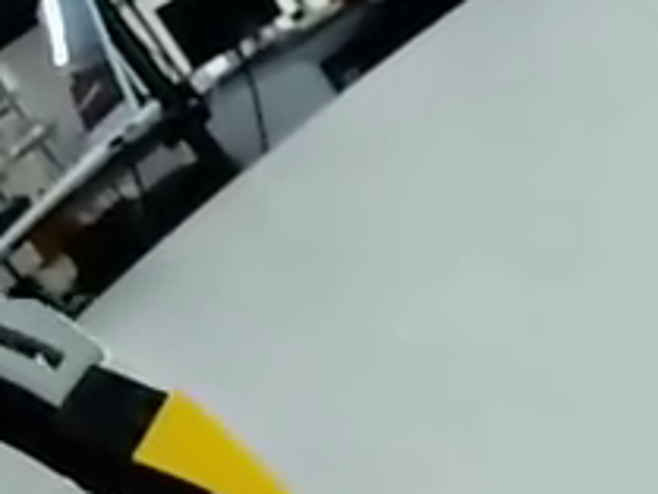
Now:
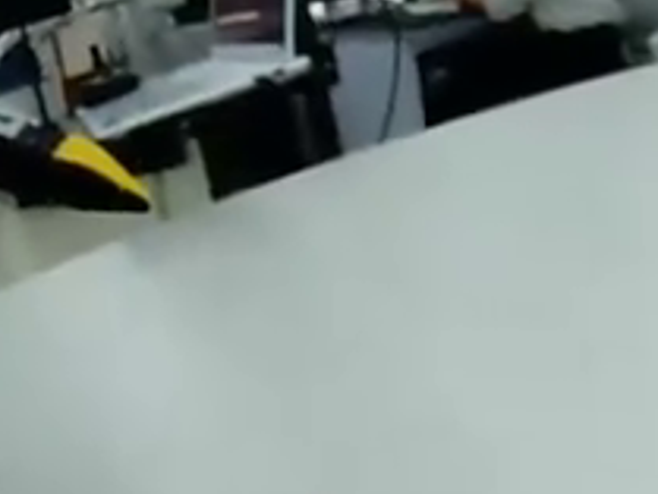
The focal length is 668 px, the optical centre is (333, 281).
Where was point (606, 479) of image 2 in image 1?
[541, 403]
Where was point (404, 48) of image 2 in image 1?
[304, 64]
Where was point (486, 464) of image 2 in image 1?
[378, 445]
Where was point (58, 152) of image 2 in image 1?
moved
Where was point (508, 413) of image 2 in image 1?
[401, 368]
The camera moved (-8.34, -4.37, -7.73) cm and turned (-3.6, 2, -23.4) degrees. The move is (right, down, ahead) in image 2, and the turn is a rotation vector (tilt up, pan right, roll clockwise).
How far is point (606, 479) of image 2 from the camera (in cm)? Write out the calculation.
Match in image 1: (541, 403)
Lens distortion: too large to triangulate
Estimated depth ≈ 27.1 cm
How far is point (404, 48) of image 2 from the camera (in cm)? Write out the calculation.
Match in image 1: (304, 64)
Lens distortion: too large to triangulate
Estimated depth ≈ 215.2 cm
